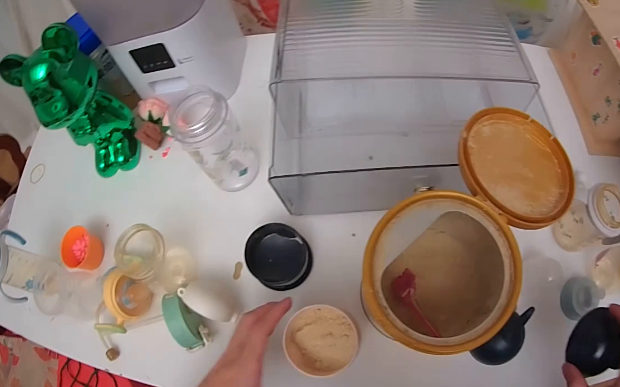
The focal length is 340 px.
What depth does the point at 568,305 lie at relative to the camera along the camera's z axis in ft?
1.073

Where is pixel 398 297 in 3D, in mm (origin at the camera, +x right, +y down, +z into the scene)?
(91, 106, 330)

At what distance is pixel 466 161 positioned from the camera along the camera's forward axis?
10.84 inches

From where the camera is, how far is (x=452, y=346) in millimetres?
218

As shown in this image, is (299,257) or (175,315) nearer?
(175,315)

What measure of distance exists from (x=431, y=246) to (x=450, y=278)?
42 millimetres

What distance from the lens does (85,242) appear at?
42.6 cm

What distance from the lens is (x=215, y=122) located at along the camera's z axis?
0.337 m

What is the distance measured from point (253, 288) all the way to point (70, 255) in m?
0.292

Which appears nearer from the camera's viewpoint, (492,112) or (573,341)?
(573,341)

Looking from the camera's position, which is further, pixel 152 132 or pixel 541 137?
pixel 152 132

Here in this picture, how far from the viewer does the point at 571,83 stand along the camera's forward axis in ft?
1.460

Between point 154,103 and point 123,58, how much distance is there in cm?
9.2

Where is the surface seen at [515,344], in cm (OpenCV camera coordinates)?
(23.8, 17.6, 31.5)

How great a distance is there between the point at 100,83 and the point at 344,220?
0.453 metres

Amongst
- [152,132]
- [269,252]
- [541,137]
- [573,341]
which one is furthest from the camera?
[152,132]

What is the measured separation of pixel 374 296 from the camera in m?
0.237

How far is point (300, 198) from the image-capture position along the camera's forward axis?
0.438 m

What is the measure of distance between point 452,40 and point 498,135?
23.3 centimetres

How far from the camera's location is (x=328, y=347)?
11.92 inches

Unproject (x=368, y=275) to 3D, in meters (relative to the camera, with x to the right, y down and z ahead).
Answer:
(0.043, 0.060, 0.242)

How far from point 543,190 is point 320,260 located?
265 millimetres

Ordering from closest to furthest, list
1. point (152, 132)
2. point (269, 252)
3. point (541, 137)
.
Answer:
point (541, 137) < point (269, 252) < point (152, 132)
